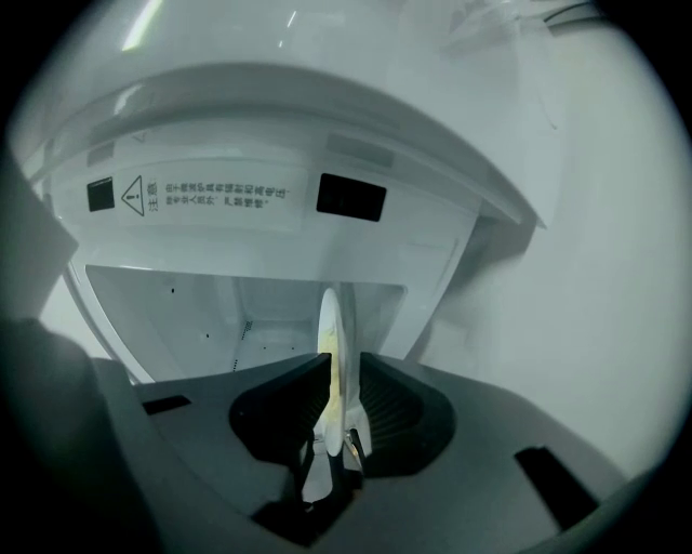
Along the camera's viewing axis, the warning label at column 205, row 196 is 1.5 in out.
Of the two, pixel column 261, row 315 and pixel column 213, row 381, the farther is pixel column 261, row 315.
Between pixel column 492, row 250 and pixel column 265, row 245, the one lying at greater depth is pixel column 492, row 250.
